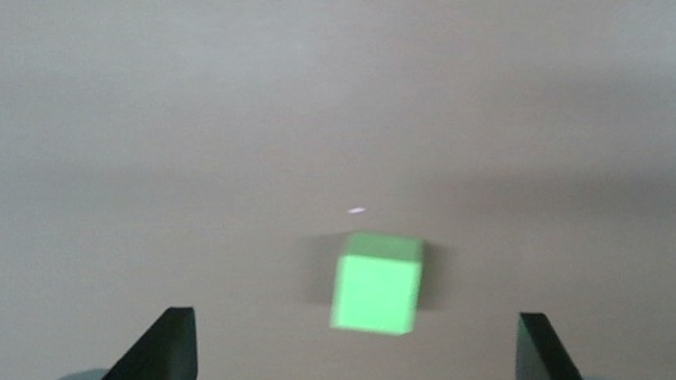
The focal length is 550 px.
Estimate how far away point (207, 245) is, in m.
0.493
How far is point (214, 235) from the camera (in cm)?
49.1
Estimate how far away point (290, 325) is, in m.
0.497
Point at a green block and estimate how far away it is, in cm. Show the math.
Position in the image: (376, 285)
Opposite edges: (371, 331), (383, 234)
Size in the image = √((383 - 371)² + (331 - 234)²) = 98 px
Physical size ≈ 8.1 cm
Depth = focal length × physical size / size in the image = 550 × 8.1 / 98 = 45.5 cm
